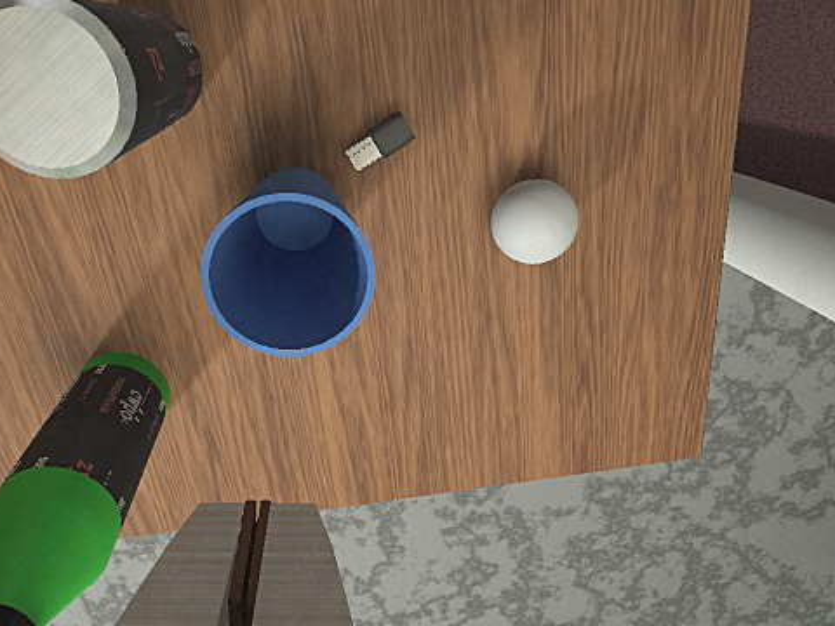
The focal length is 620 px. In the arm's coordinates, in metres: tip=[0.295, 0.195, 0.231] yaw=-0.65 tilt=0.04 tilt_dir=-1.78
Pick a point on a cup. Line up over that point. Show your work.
Cup: at (289, 266)
Spot straight below the gripper: (295, 194)
Offset right in the image: about -0.003 m
Offset up in the image: about -0.032 m
Image right, in the arm's axes = (cos(yaw), sin(yaw)) = (cos(-0.65), sin(-0.65)) = (0.796, -0.605)
Image up, in the arm's axes = (-sin(yaw), cos(yaw)) = (0.605, 0.796)
Move = offset right * image right + offset up * image up = -0.003 * (0.796, -0.605) + (-0.032) * (0.605, 0.796) = (-0.022, -0.024) m
Target = tip + move = (0.295, 0.195) + (-0.022, -0.024) = (0.273, 0.171) m
Distance to move = sqrt((-0.022)^2 + (-0.024)^2) = 0.033 m
Lined up already (within 0.02 m)? 0.033 >= 0.02, so no
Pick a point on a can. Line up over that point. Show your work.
Can: at (72, 80)
Spot straight below the gripper: (295, 194)
Offset right in the image: about -0.061 m
Offset up in the image: about 0.063 m
Image right, in the arm's axes = (cos(yaw), sin(yaw)) = (cos(-0.65), sin(-0.65)) = (0.796, -0.605)
Image up, in the arm's axes = (-sin(yaw), cos(yaw)) = (0.605, 0.796)
Move = offset right * image right + offset up * image up = -0.061 * (0.796, -0.605) + 0.063 * (0.605, 0.796) = (-0.010, 0.087) m
Target = tip + move = (0.295, 0.195) + (-0.010, 0.087) = (0.285, 0.282) m
Distance to move = sqrt((-0.010)^2 + 0.087^2) = 0.088 m
Lined up already (within 0.02 m)? 0.088 >= 0.02, so no
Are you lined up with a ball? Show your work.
Ball: at (534, 221)
Spot straight below the gripper: (295, 194)
Offset right in the image: about 0.117 m
Offset up in the image: about -0.003 m
Image right, in the arm's axes = (cos(yaw), sin(yaw)) = (cos(-0.65), sin(-0.65)) = (0.796, -0.605)
Image up, in the arm's axes = (-sin(yaw), cos(yaw)) = (0.605, 0.796)
Move = offset right * image right + offset up * image up = 0.117 * (0.796, -0.605) + (-0.003) * (0.605, 0.796) = (0.091, -0.073) m
Target = tip + move = (0.295, 0.195) + (0.091, -0.073) = (0.386, 0.122) m
Distance to move = sqrt(0.091^2 + (-0.073)^2) = 0.117 m
Lined up (within 0.02 m)? 0.117 >= 0.02, so no
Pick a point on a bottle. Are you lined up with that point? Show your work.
Bottle: at (66, 496)
Spot straight below the gripper: (295, 194)
Offset right in the image: about -0.091 m
Offset up in the image: about -0.098 m
Image right, in the arm's axes = (cos(yaw), sin(yaw)) = (cos(-0.65), sin(-0.65)) = (0.796, -0.605)
Image up, in the arm's axes = (-sin(yaw), cos(yaw)) = (0.605, 0.796)
Move = offset right * image right + offset up * image up = -0.091 * (0.796, -0.605) + (-0.098) * (0.605, 0.796) = (-0.132, -0.023) m
Target = tip + move = (0.295, 0.195) + (-0.132, -0.023) = (0.163, 0.172) m
Distance to move = sqrt((-0.132)^2 + (-0.023)^2) = 0.134 m
Lined up (within 0.02 m)? 0.134 >= 0.02, so no
